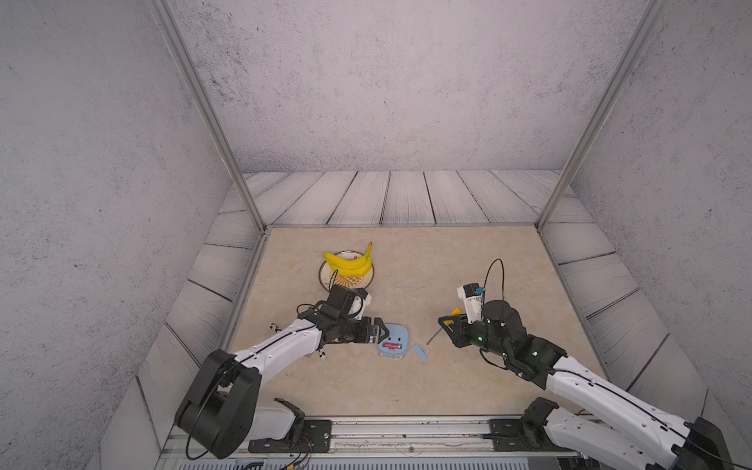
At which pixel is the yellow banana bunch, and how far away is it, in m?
(355, 267), 1.041 m
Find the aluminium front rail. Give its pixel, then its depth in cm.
(471, 439), 75.0 cm
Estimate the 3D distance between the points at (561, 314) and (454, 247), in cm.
42.6
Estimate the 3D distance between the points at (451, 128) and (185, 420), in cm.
97.1
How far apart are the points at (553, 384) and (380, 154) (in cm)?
82.4
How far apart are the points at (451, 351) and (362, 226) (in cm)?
61.7
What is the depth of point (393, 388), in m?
0.825
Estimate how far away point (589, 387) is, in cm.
49.5
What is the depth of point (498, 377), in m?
0.841
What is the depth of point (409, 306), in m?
0.992
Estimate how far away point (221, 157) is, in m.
0.991
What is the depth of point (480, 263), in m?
1.117
